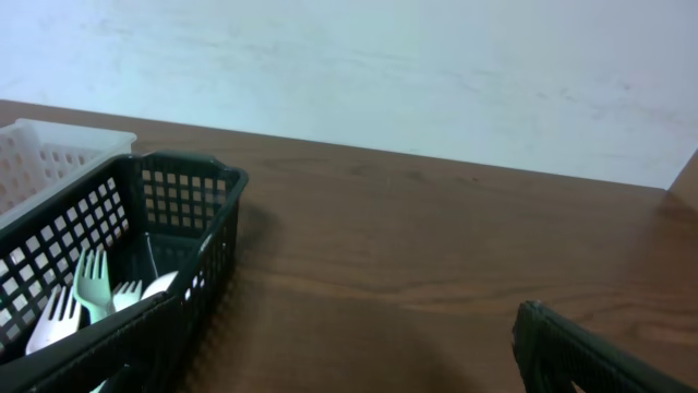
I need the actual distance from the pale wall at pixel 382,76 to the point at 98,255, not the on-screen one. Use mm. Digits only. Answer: 433
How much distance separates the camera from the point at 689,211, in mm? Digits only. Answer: 556
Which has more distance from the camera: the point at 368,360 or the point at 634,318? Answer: point at 634,318
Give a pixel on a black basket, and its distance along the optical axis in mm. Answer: 191,218, 348 millimeters
